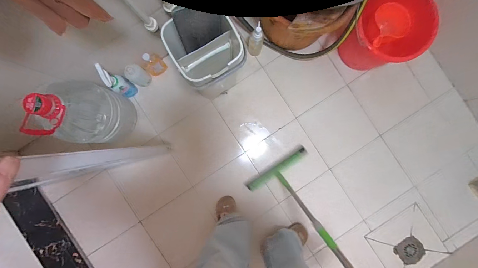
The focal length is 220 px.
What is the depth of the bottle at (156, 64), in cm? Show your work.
Edges: (142, 66), (167, 66)
True size ≈ 11.2 cm
Apparent size = 167 - 142 = 25 px
Depth = focal length · true size / apparent size = 220 · 11.2 / 25 = 98.6 cm
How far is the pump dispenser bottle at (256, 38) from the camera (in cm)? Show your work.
Edges: (260, 21), (251, 55)
True size ≈ 15.6 cm
Apparent size = √((260 - 251)² + (55 - 21)²) = 35 px
Depth = focal length · true size / apparent size = 220 · 15.6 / 35 = 98.1 cm
